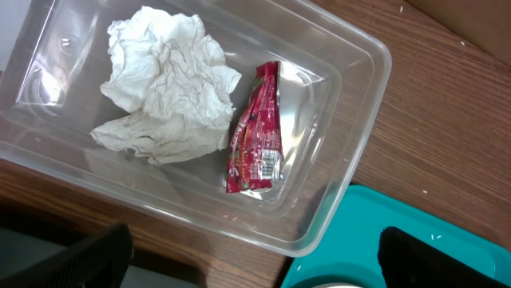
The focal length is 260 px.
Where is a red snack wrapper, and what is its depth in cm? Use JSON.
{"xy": [254, 164], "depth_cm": 27.0}
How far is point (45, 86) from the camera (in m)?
0.266
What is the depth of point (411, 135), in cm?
33.4
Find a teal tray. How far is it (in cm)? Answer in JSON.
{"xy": [341, 261], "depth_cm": 32.5}
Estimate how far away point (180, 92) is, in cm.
25.0
